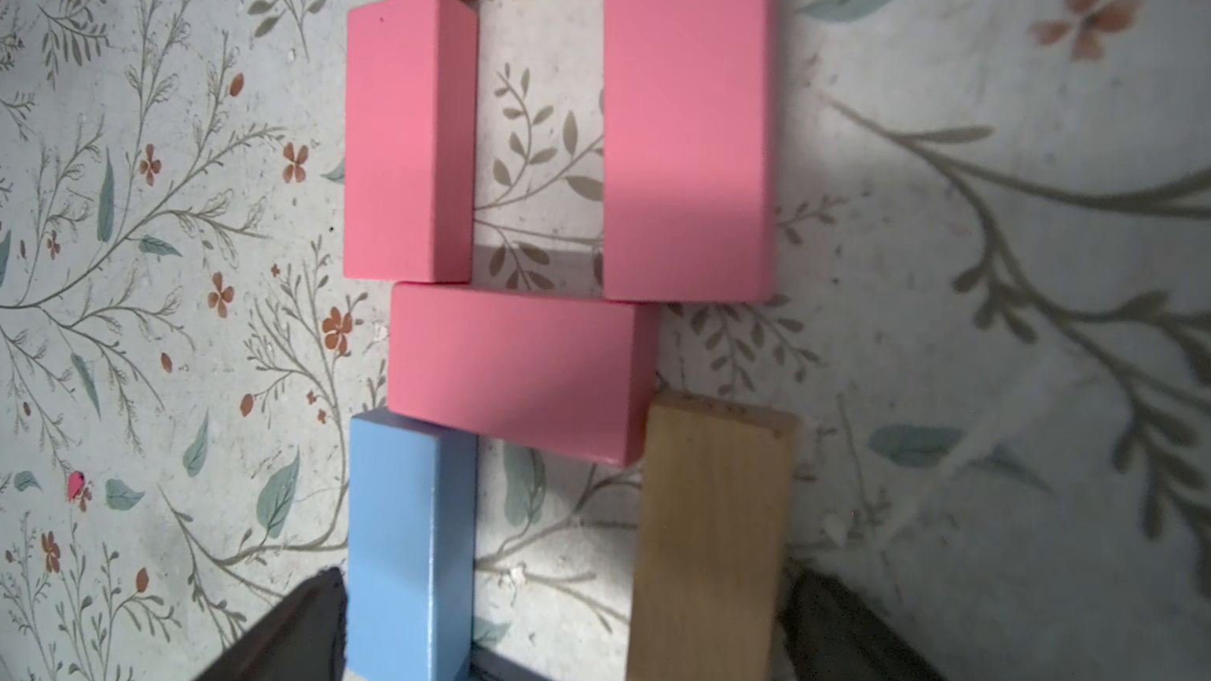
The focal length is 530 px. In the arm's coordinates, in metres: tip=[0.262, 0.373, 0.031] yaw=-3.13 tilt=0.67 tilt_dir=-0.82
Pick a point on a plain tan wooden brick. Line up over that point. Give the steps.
Plain tan wooden brick: pixel (716, 485)
Where the gripper would land: (624, 559)
Gap right in the image ≈ 0.022 m
Gap up in the image ≈ 0.022 m
Image right, in the arm's axes = (cos(yaw), sin(yaw)) = (cos(-3.13), sin(-3.13)) = (-1.000, -0.012)
Image up, in the arm's axes = (-sin(yaw), cos(yaw)) = (0.012, -1.000)
Move = gap right × image right + gap up × image up = 0.022 × (-1.000, -0.012) + 0.022 × (0.012, -1.000) = (-0.022, -0.022) m
Goal = tip + move = (0.262, 0.373) + (-0.022, -0.022) = (0.240, 0.351) m
Length of the move = √((-0.022)² + (-0.022)²) = 0.031 m
Lined up before the move (within 0.02 m)? 0.031 ≥ 0.02, so no
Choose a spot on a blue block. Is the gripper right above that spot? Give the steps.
Blue block: pixel (412, 495)
Where the gripper would land: (624, 559)
Gap right in the image ≈ -0.046 m
Gap up in the image ≈ 0.011 m
Image right, in the arm's axes = (cos(yaw), sin(yaw)) = (cos(-3.13), sin(-3.13)) = (-1.000, -0.012)
Image up, in the arm's axes = (-sin(yaw), cos(yaw)) = (0.012, -1.000)
Move = gap right × image right + gap up × image up = -0.046 × (-1.000, -0.012) + 0.011 × (0.012, -1.000) = (0.046, -0.010) m
Goal = tip + move = (0.262, 0.373) + (0.046, -0.010) = (0.308, 0.363) m
Length of the move = √(0.046² + (-0.010)²) = 0.047 m
Lined up (within 0.02 m)? 0.047 ≥ 0.02, so no
